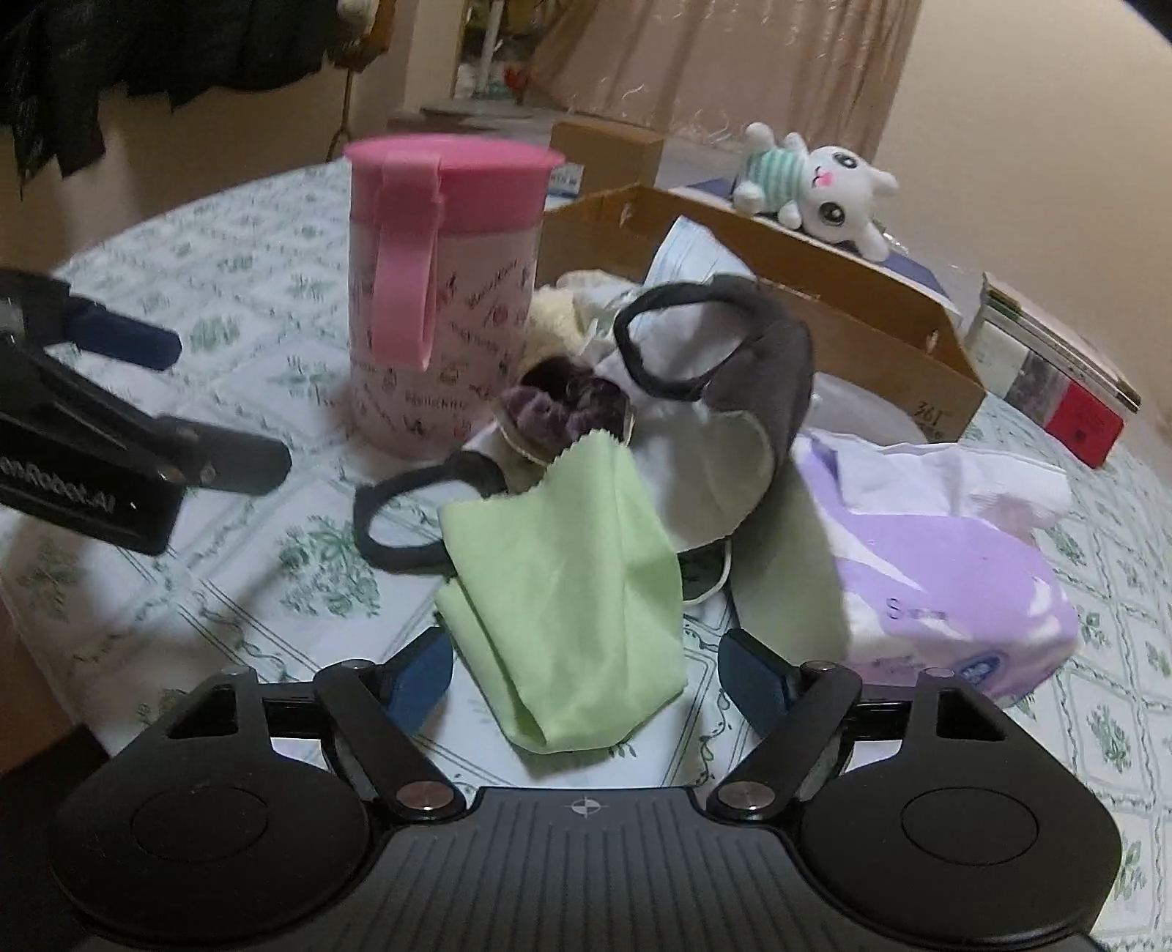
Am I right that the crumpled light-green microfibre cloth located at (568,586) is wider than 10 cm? no
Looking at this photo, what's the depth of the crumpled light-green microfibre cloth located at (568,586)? 16.8 cm
